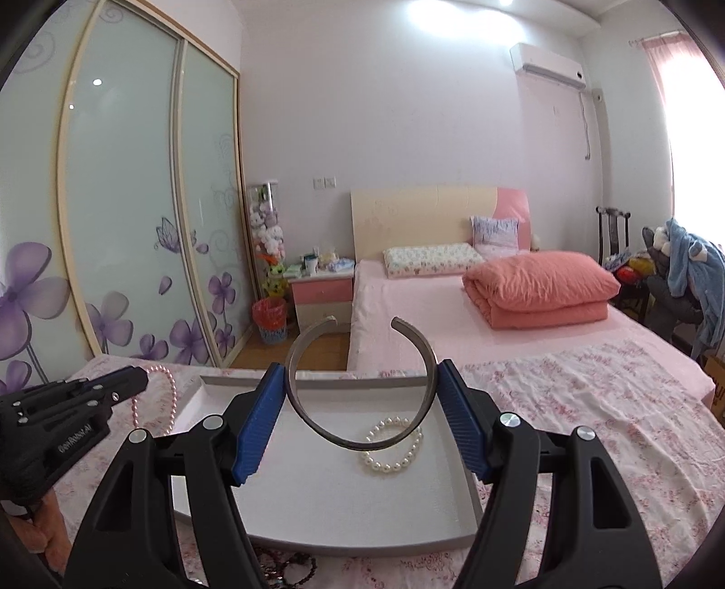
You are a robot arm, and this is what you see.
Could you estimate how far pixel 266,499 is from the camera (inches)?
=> 7.7 in
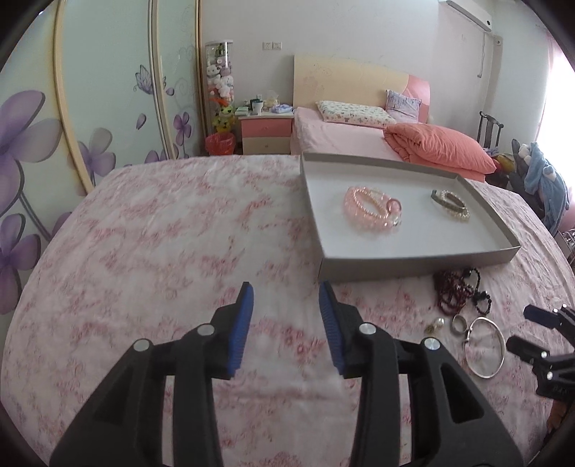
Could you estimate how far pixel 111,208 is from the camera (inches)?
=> 10.5 in
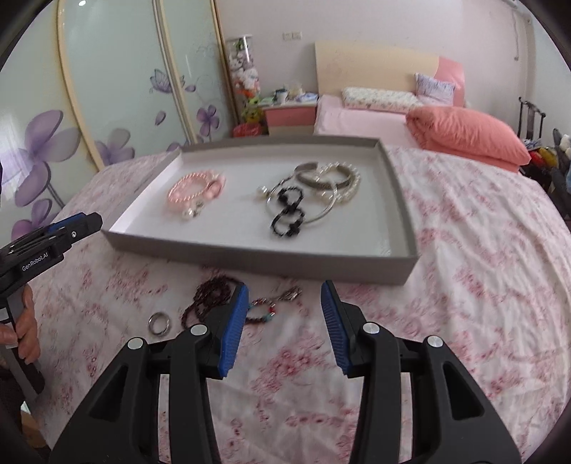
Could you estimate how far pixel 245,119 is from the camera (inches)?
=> 75.6 in
